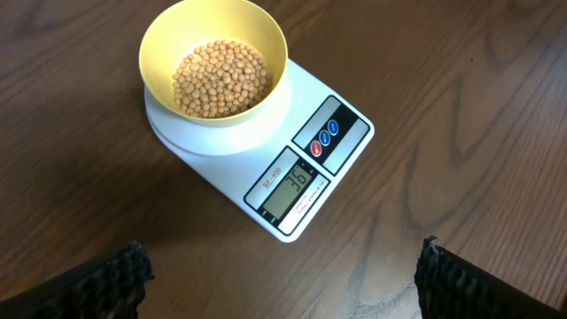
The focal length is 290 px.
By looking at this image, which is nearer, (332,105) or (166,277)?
(166,277)

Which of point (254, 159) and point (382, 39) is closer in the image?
point (254, 159)

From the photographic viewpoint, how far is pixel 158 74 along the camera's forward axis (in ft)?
0.799

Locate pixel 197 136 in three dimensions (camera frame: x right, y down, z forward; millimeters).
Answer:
(-80, -22, 260)

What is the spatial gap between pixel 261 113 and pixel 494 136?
26.3 centimetres

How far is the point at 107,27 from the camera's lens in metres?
0.333

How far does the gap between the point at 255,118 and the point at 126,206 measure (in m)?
0.152

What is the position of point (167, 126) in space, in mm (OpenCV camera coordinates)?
(-107, -31, 261)

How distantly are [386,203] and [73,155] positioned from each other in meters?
0.320

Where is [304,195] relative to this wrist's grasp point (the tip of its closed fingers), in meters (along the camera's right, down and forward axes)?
(0.019, 0.000, 0.177)

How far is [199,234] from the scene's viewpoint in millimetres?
273

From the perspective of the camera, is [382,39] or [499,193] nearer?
[499,193]

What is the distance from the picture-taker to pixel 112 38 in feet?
1.079

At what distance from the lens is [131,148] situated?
0.962 feet

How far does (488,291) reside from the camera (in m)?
0.068

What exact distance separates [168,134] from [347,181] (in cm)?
17.9

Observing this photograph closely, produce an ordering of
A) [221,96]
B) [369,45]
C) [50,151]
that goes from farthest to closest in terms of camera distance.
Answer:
[369,45] → [50,151] → [221,96]

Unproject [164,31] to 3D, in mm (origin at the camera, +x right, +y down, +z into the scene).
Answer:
(-105, -111, 247)

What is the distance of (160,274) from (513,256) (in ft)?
1.119

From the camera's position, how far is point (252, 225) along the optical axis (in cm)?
27.8

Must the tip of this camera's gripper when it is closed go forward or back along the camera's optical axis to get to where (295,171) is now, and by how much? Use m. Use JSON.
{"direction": "forward", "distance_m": 0.180}

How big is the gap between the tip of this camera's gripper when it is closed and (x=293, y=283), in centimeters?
18.8

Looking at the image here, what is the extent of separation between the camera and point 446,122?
12.66 inches

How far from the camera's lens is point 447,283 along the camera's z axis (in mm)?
83

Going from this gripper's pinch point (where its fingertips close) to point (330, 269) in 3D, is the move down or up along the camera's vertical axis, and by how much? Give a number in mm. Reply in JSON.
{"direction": "down", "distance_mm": 69}

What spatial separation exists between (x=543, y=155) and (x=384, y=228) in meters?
0.205

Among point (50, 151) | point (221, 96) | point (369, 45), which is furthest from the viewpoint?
point (369, 45)
